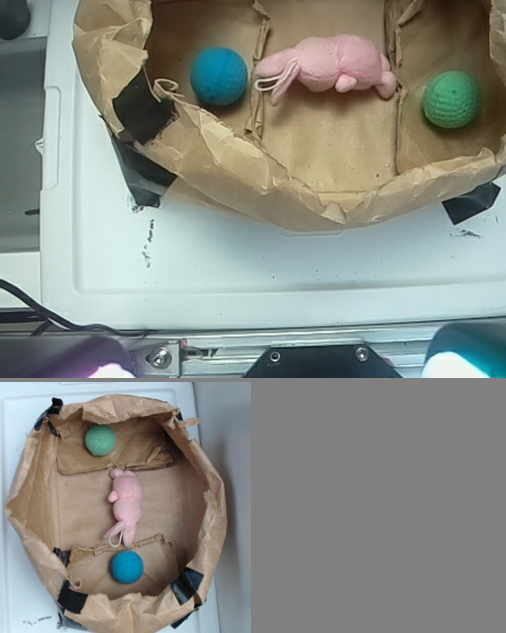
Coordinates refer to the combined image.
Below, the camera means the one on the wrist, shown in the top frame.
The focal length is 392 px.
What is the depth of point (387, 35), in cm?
29.0
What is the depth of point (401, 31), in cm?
28.7
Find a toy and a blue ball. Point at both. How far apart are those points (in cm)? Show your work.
Toy: at (333, 64), depth ≈ 26.4 cm
Blue ball: at (219, 74), depth ≈ 26.9 cm
Difference in the image plane ≈ 7.9 cm
Depth difference = 26.9 − 26.4 = 0.5 cm
Distance = √(difference in the image plane² + depth difference²) = √(7.9² + 0.5²) = 7.9 cm
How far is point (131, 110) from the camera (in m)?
0.181
